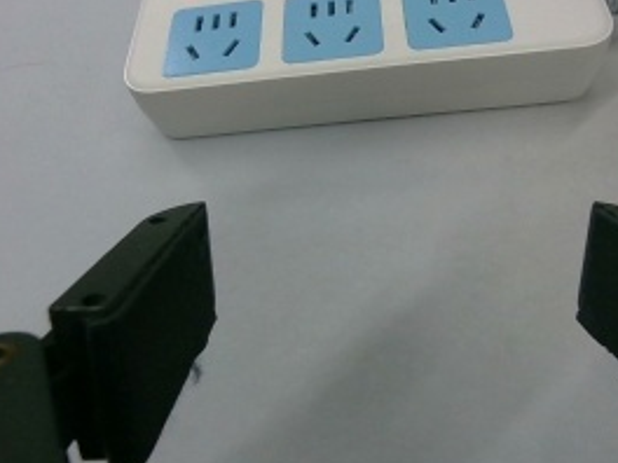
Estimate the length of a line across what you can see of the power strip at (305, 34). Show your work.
Physical span ≈ 16.3 cm
Edge pixels: (129, 53), (602, 3)
Apparent span = √((602 − 129)² + (53 − 3)²) = 476 px
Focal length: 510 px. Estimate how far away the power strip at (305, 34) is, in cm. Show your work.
Distance from the camera = focal length × physical span / apparent span = 510 × 16.3 / 476 = 17.5 cm
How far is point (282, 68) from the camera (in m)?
0.167
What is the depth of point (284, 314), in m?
0.155
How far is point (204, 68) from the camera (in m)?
0.172
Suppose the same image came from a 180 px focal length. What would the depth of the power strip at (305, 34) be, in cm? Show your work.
Distance from the camera = focal length × physical span / apparent span = 180 × 16.3 / 476 = 6.2 cm
